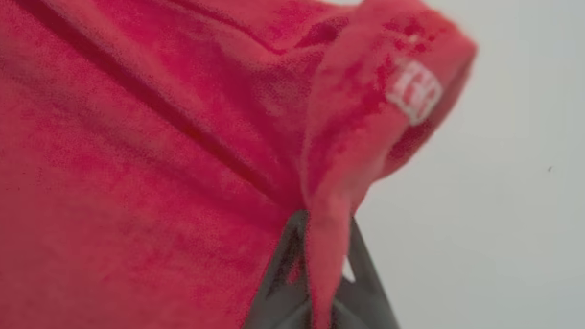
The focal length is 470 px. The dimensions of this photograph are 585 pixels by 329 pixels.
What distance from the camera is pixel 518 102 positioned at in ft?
1.111

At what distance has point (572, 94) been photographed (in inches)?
13.07

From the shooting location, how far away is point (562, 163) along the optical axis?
0.345m

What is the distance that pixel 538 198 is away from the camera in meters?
0.356

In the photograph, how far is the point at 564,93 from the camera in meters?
0.332

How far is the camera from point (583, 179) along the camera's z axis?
0.346m
